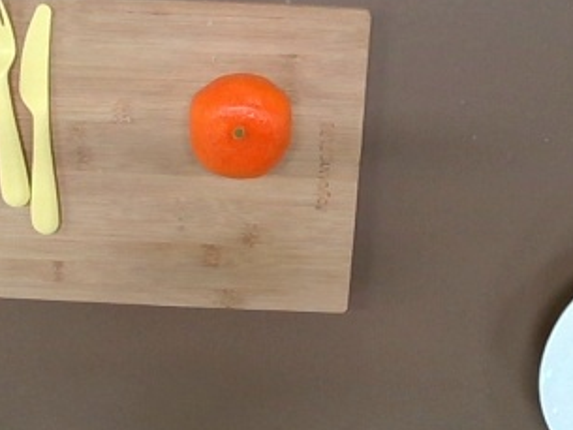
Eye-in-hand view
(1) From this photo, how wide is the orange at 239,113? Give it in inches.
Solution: Something like 2.7 inches.
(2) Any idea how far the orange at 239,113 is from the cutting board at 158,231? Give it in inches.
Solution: About 5.3 inches, straight-line.
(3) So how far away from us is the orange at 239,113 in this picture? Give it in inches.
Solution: About 19.0 inches from the camera.
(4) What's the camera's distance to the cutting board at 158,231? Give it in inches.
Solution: Somewhere near 22.3 inches.
